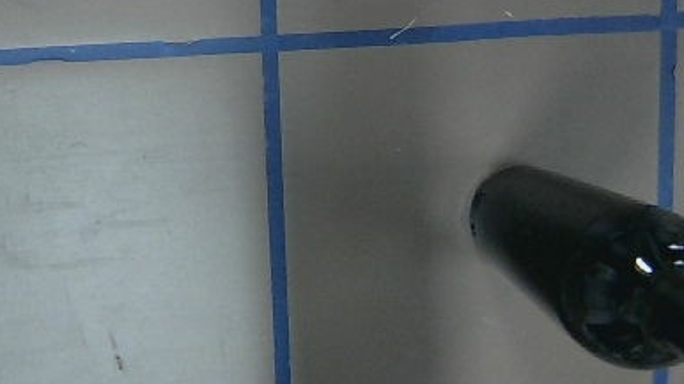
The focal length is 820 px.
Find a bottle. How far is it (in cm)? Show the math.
Pixel: (629, 275)
Opposite edges: (615, 363), (667, 211)
Span in pixels = √((667 - 615)² + (363 - 211)²) = 161 px
Real span ≈ 6.8 cm
Distance from the camera = focal length × real span / span in pixels = 820 × 6.8 / 161 = 34.6 cm
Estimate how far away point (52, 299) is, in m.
0.508
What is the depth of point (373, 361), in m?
0.517
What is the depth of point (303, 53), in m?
0.491
